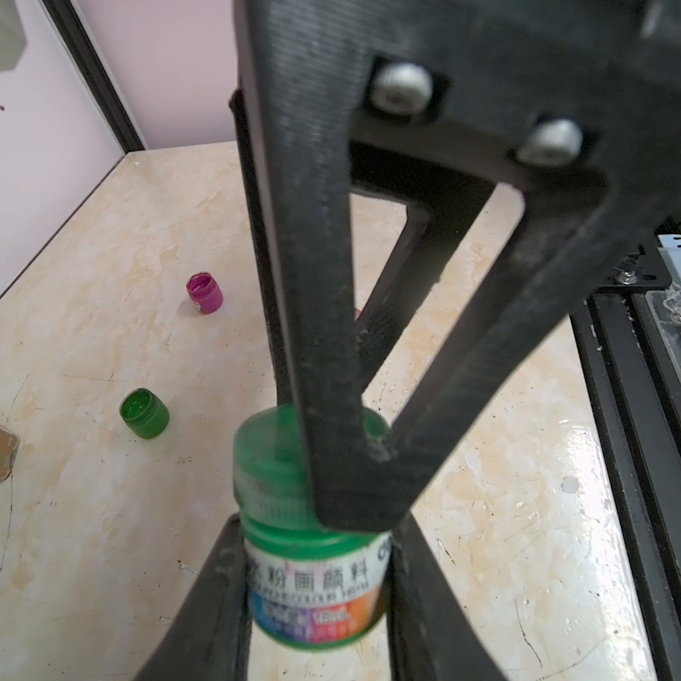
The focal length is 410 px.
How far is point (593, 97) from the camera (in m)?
0.05
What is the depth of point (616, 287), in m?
0.37
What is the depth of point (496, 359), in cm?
6.3
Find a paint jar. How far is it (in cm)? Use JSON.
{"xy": [145, 416], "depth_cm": 35.4}
